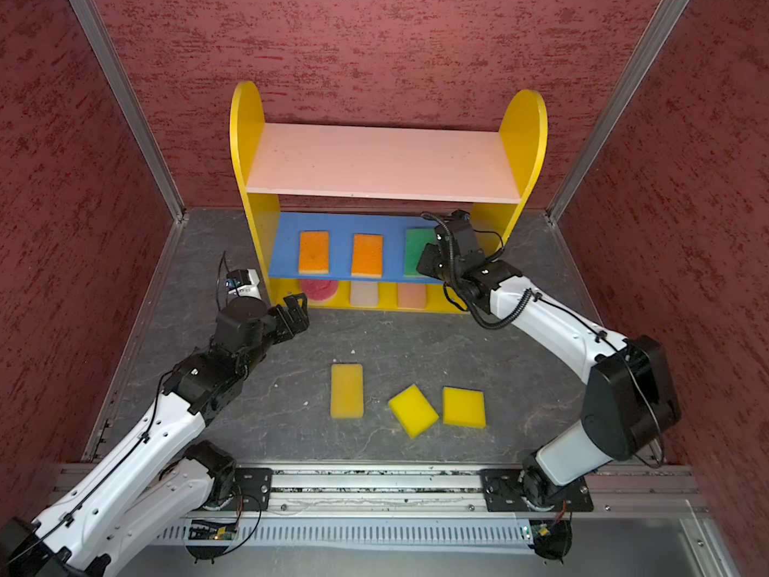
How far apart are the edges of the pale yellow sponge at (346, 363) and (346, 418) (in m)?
0.12
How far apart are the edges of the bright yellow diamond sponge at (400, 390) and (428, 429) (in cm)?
9.3
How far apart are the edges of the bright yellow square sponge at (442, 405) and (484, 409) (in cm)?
9.2
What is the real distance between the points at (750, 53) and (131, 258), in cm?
134.6
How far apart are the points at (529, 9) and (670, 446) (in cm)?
95.9
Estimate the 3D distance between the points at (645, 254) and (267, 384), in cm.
90.8
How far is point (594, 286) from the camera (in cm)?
108.5
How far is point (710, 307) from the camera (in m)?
0.74
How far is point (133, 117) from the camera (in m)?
1.00
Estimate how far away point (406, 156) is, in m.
0.77
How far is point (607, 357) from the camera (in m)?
0.46
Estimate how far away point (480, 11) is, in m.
0.82
